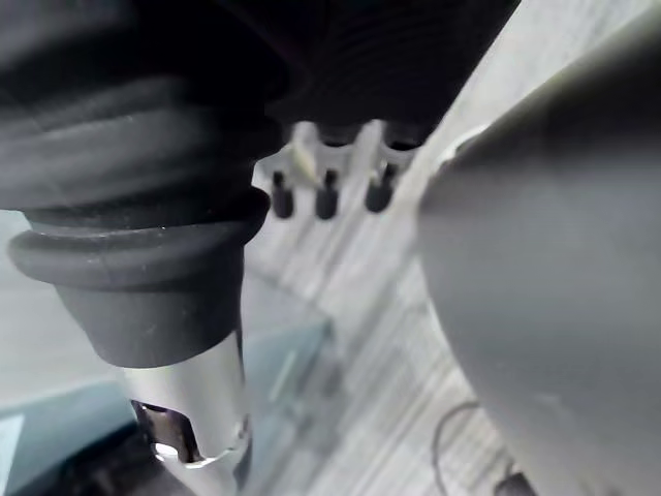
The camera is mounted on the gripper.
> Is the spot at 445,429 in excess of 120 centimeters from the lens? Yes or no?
no
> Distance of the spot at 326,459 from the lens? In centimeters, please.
about 65 centimeters
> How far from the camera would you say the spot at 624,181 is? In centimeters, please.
about 10 centimeters
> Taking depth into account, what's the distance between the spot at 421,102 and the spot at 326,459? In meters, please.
about 0.73 meters
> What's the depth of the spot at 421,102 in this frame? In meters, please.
about 0.08 meters
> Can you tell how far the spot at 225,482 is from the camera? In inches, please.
about 3 inches
